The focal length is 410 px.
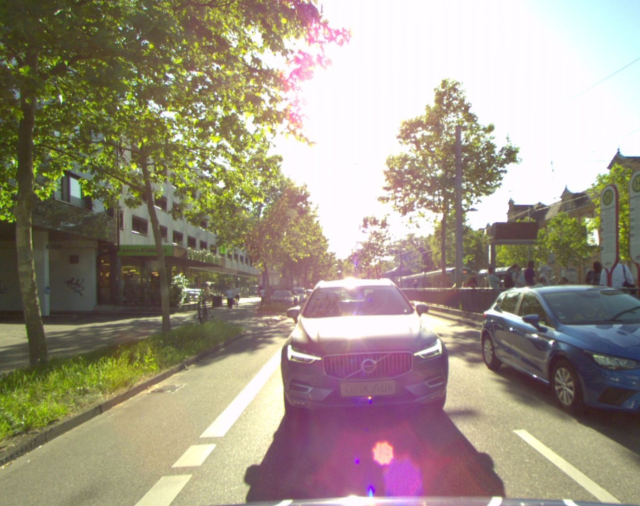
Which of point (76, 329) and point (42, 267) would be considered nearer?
point (76, 329)

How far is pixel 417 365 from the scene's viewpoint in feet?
13.6

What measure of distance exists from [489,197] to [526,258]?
3593 cm

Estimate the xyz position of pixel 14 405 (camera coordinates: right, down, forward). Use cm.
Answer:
(-369, 189, 523)

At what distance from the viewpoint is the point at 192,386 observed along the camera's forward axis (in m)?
7.35

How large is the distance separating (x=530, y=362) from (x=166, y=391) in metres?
5.85

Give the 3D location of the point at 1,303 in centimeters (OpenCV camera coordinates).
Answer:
(-1836, 312, 2563)

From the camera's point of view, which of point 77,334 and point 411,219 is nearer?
point 77,334

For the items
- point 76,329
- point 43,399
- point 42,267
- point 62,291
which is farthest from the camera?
point 62,291

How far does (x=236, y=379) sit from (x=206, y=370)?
4.51 ft

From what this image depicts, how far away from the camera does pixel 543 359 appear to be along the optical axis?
15.4ft

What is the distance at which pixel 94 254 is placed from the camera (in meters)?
25.8

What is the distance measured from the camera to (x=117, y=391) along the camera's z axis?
6.39 meters

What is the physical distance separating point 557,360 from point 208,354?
26.1 ft

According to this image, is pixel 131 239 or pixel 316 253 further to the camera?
pixel 316 253

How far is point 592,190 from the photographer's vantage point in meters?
23.1

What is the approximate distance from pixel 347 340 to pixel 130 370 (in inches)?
206

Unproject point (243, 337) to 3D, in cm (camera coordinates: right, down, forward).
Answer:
(-249, 286, 1380)

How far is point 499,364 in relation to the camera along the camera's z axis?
19.8ft

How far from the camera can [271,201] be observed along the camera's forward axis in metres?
29.1

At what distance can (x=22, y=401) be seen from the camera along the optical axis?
5.43 meters

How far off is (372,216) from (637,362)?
179 feet

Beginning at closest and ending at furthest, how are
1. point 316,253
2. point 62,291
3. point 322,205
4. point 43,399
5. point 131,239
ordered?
point 43,399 → point 62,291 → point 322,205 → point 131,239 → point 316,253
